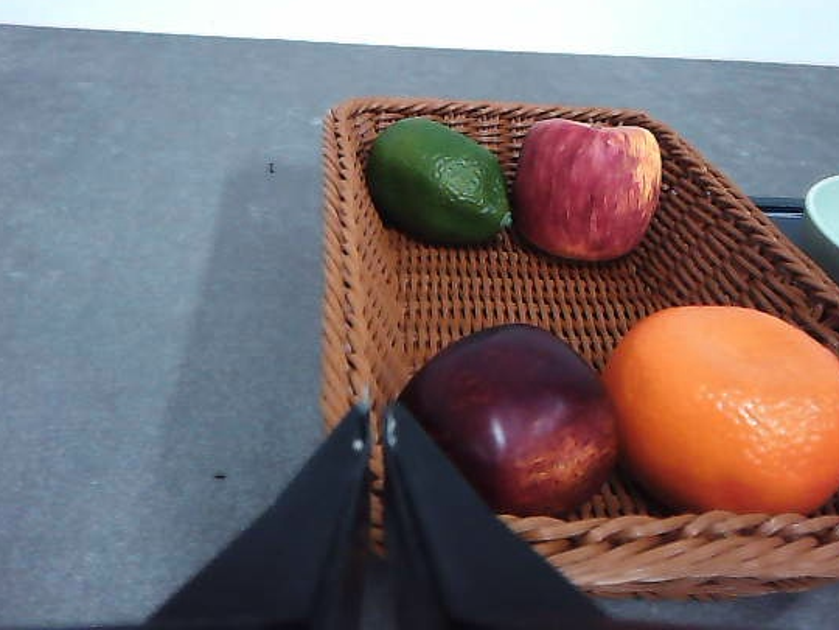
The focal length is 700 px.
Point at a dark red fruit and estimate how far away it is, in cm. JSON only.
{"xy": [518, 414], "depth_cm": 19.9}
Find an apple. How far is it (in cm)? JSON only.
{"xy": [588, 187], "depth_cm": 33.2}
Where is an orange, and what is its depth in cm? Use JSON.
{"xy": [731, 408], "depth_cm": 20.9}
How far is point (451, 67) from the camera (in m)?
0.674
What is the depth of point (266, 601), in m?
0.072
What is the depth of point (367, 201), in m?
0.361
